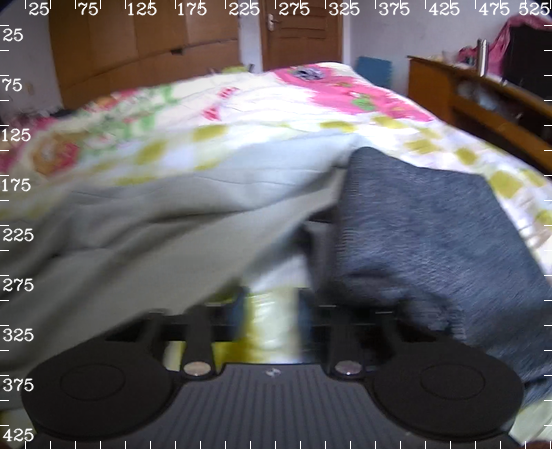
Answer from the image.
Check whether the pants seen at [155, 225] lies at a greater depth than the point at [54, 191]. no
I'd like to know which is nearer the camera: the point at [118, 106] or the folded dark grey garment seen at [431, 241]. folded dark grey garment seen at [431, 241]
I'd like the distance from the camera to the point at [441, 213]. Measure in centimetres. 16.4
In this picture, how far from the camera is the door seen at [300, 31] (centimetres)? 206.0
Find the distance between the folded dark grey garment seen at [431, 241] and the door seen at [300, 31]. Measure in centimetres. 286.8
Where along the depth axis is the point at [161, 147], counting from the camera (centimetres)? 38.9
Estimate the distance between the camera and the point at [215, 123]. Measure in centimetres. 44.0
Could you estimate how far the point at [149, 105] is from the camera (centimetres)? 71.7
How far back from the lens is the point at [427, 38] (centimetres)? 120.2
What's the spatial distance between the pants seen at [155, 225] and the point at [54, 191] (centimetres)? 30.9
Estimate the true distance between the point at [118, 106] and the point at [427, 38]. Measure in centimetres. 200.2
